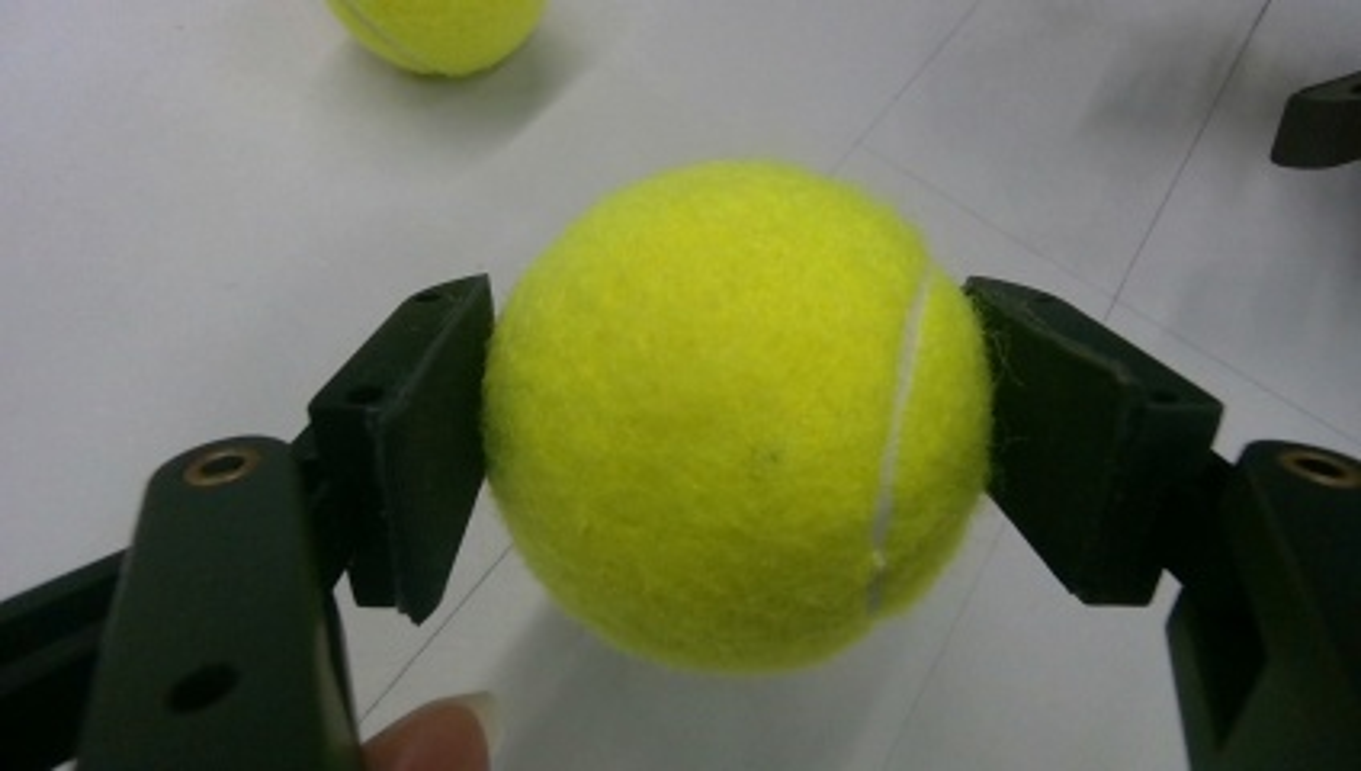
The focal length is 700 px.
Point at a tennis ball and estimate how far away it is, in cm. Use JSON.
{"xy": [739, 390], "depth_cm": 6.0}
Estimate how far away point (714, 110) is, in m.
0.225
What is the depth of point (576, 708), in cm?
14.3
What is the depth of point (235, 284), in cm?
17.7
